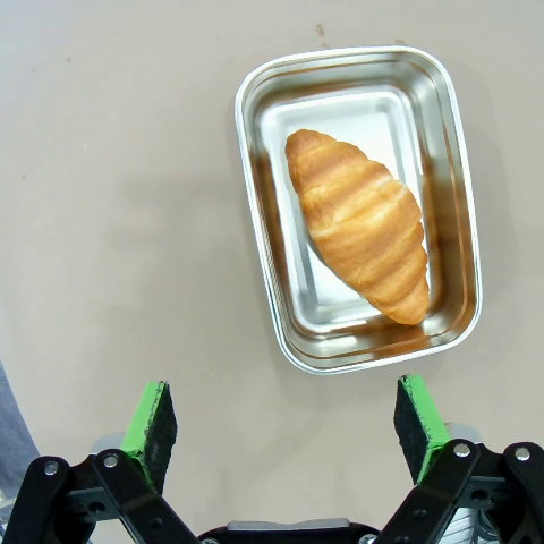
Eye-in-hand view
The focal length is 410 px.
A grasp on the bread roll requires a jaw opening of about 0.070 m.
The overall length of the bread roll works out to 0.144 m.
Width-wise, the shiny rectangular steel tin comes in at 0.140 m.
